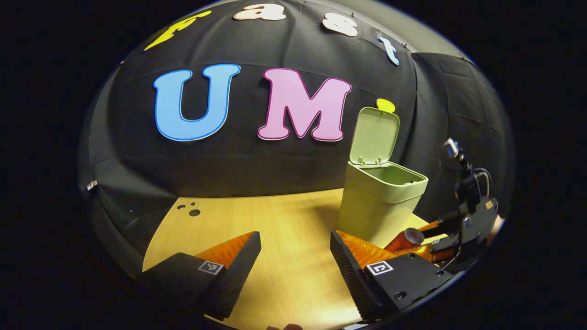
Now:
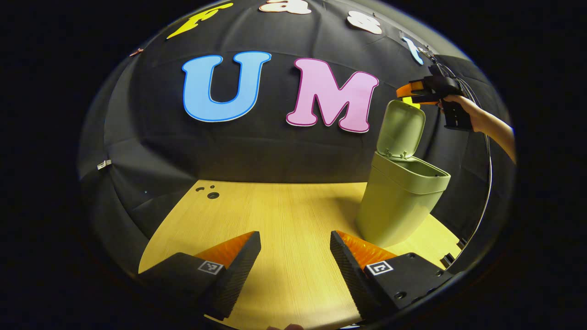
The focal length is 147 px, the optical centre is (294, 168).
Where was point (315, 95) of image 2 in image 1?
[286, 107]
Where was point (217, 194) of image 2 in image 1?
[198, 211]
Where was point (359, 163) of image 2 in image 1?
[336, 170]
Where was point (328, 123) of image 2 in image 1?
[300, 134]
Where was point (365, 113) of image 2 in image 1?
[338, 121]
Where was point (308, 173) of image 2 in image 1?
[285, 184]
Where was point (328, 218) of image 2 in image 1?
[309, 228]
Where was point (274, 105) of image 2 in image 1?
[245, 119]
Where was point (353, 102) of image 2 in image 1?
[325, 111]
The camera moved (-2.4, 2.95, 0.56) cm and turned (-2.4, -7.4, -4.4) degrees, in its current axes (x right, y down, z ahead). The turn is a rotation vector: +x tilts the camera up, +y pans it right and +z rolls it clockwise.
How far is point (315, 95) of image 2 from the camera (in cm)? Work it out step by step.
In image 1: (286, 107)
Lens distortion: too large to triangulate
Estimated depth ~ 44.6 cm
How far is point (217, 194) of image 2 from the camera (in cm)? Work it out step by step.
In image 1: (198, 211)
Lens distortion: too large to triangulate
Estimated depth ~ 55.2 cm
